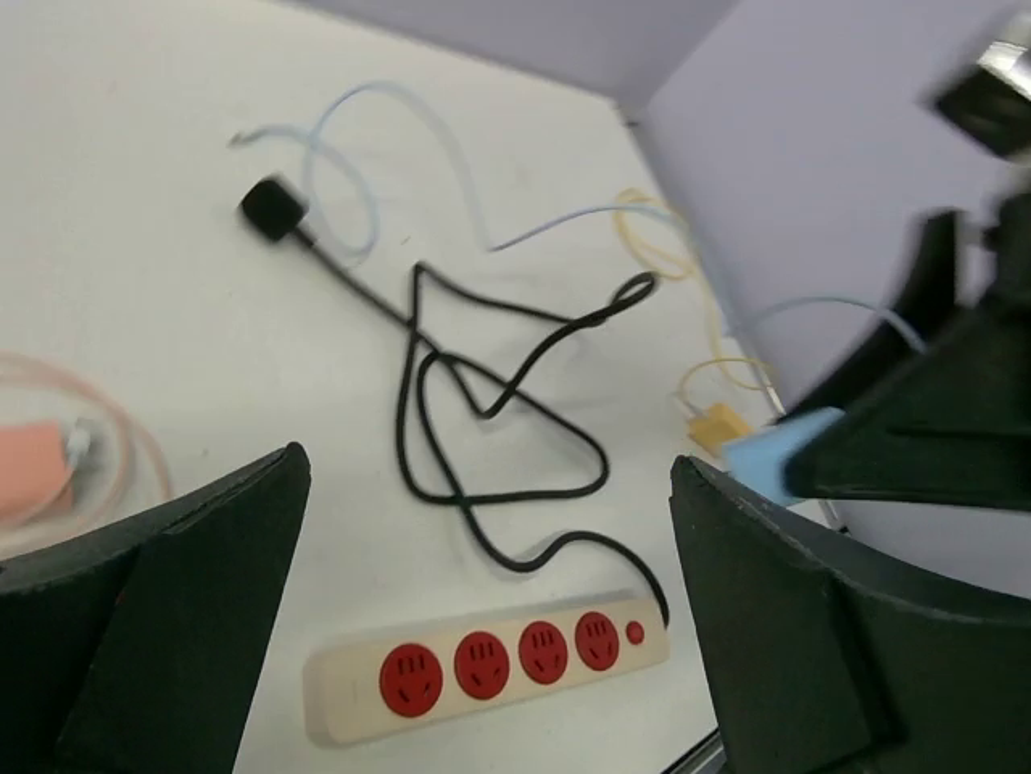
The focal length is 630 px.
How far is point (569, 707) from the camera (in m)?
0.415
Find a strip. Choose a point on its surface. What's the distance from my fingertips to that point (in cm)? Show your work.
Where the fingertips would meet: pixel (488, 466), depth ≈ 14.9 cm
Strip: pixel (485, 668), depth ≈ 36.1 cm
Ahead = object depth - fingertip depth = 36.1 - 14.9 = 21.2 cm
Right of the fingertips ≈ -1.0 cm
Down from the fingertips ≈ 14.2 cm
Total distance = sqrt(ahead^2 + right^2 + down^2) = sqrt(21.2^2 + (-1.0)^2 + 14.2^2) = 25.5 cm
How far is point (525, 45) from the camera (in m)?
0.721
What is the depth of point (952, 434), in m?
0.193
